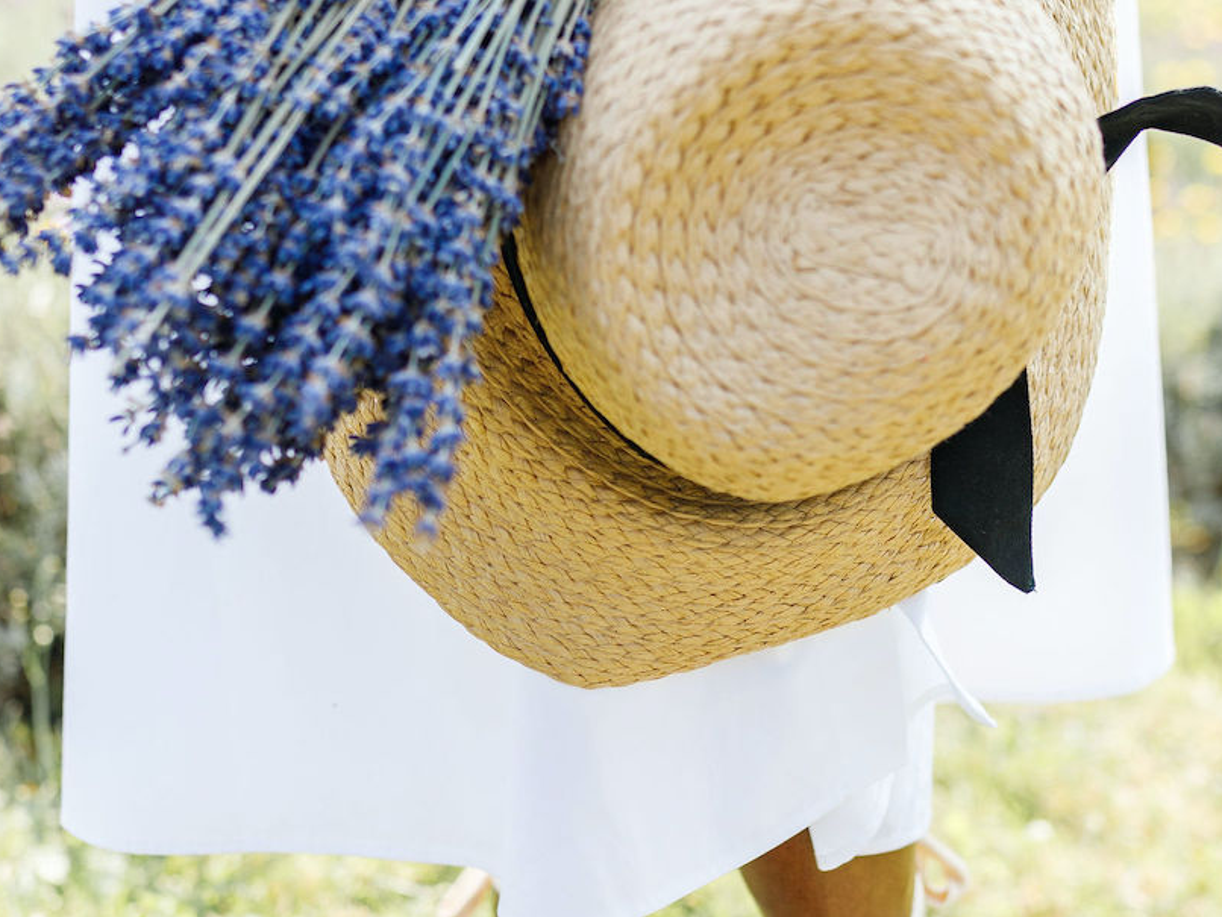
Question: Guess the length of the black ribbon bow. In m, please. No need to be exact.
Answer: 0.17 metres

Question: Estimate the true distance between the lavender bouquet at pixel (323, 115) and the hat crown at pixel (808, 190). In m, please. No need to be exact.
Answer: 0.15 metres

